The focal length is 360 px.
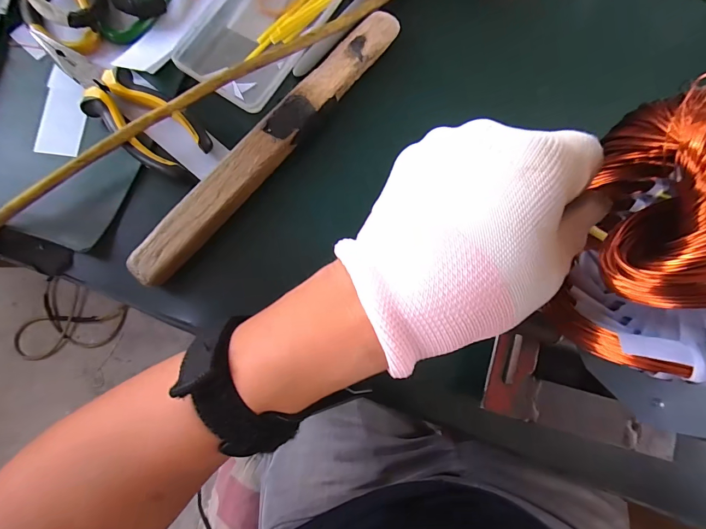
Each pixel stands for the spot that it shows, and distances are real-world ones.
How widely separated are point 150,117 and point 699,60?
1.552 ft

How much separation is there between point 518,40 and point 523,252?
11.62 inches

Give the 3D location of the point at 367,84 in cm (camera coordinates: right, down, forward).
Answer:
(1.2, -15.0, 30.1)

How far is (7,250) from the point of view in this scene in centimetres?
26.8

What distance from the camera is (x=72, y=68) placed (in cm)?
27.2

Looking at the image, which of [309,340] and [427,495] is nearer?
[309,340]

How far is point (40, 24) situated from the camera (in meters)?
0.285

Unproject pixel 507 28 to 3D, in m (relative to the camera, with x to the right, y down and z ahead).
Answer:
(0.140, -0.215, 0.328)

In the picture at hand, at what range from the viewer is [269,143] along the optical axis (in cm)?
26.6

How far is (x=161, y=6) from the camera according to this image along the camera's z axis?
11.05 inches

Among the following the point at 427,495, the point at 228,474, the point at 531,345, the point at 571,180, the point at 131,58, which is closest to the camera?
the point at 571,180

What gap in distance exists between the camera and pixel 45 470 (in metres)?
0.173

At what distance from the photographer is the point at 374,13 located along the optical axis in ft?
0.966

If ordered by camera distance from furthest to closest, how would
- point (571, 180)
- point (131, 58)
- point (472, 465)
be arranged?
point (472, 465)
point (131, 58)
point (571, 180)

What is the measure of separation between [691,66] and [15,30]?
1.902 ft

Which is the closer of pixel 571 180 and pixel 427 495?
pixel 571 180

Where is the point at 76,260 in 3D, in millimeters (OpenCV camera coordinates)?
(-204, -3, 267)

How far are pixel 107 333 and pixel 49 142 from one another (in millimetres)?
929

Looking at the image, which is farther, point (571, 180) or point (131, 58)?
point (131, 58)

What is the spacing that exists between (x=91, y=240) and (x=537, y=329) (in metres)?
0.321

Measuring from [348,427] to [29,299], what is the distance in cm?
104.4

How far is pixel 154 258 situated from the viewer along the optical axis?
0.248 meters

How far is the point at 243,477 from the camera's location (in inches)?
18.35
